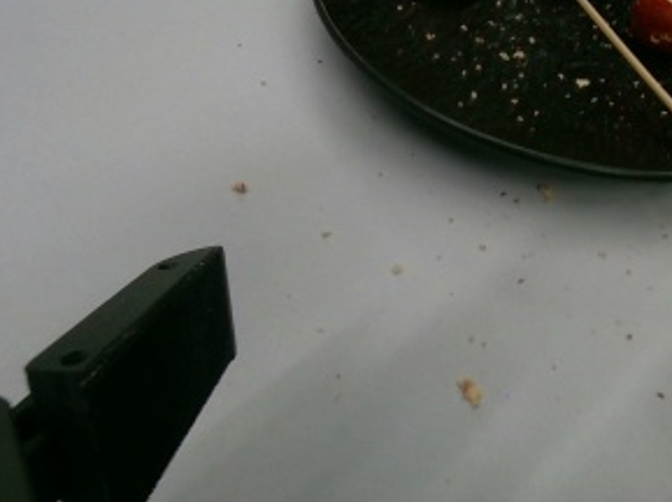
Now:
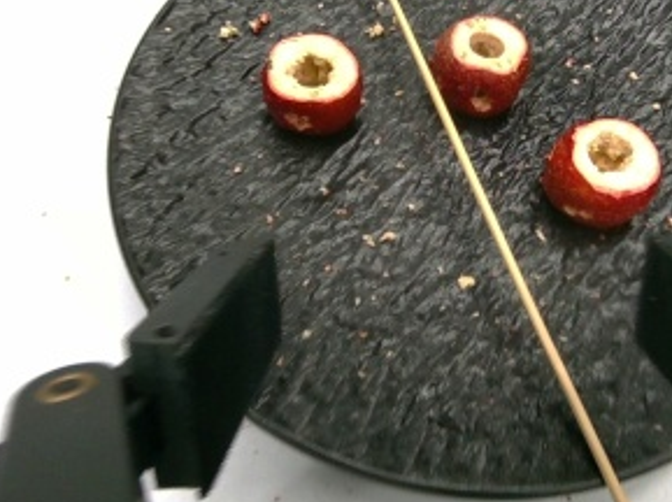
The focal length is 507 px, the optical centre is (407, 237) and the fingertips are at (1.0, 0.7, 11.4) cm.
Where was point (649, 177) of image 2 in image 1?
out of view
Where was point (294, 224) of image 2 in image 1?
[446, 43]
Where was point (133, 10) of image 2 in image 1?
out of view
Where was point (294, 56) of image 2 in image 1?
out of view
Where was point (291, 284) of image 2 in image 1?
[453, 73]
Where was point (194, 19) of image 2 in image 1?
out of view
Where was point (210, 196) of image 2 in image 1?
[384, 17]
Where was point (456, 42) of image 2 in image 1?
out of view
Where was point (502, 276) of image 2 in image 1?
[610, 80]
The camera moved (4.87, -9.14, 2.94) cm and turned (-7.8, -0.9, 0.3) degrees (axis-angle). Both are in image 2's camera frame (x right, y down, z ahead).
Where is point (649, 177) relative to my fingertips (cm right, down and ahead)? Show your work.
Match in image 1: out of view, so can't triangulate
Depth by eye ≈ 13.5 cm
Right of the camera = (x - centre x) × depth / focal length = (649 - 407) × 13.5 / 507 = 6.4 cm
Down from the camera = (y - centre y) × depth / focal length = (177 - 237) × 13.5 / 507 = -1.6 cm
From the fingertips = (right, down, depth) - fingertips = (6.4, -1.6, 13.5) - (1.0, 0.7, 11.4) = (5.4, -2.3, 2.1) cm
Between the fingers? no
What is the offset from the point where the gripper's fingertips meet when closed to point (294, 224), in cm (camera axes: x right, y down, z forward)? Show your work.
Match in image 1: (446, 43)
Lens distortion: small
Without the rotation = (446, 43) rotated by (7.8, 0.9, -0.3) degrees = (456, -42)
Disparity in y = -42 - 224 = -266 px
Pixels from centre = -42 - 237 = -279 px
Depth = (focal length × move down - pixels from centre × move ahead) / disparity = (507 × (-9.14) - (-279) × 2.94) / (-266) = (-4633.98 - (-820.26)) / (-266) = -3813.72 / (-266) = 14.3 cm
Right of the camera = (x - centre x) × depth / focal length = (294 - 407) × 14.3 / 507 = -3.2 cm
Down from the camera = (y - centre y) × depth / focal length = (224 - 237) × 14.3 / 507 = -0.4 cm
From the fingertips = (right, down, depth) - fingertips = (-3.2, -0.4, 14.3) - (1.0, 0.7, 11.4) = (-4.2, -1.1, 2.9) cm
Between the fingers? no
